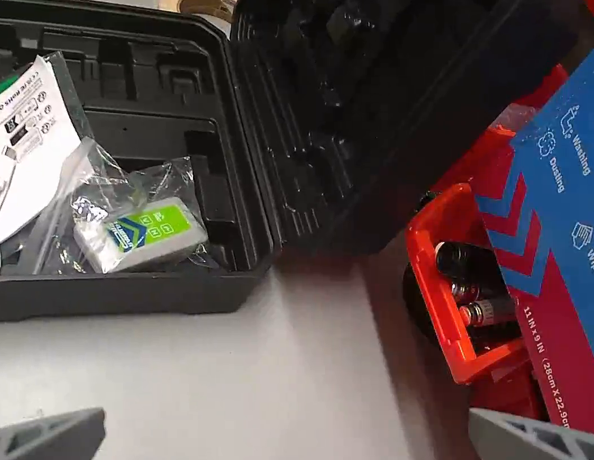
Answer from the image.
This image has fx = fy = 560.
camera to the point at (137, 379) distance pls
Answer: roughly 33.0 centimetres
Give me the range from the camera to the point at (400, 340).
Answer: roughly 42.1 centimetres
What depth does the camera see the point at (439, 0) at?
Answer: roughly 30.9 centimetres
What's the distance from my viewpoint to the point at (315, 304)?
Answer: roughly 41.2 centimetres
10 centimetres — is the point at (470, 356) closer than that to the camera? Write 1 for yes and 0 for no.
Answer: 0
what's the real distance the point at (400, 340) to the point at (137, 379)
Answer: roughly 20.1 centimetres
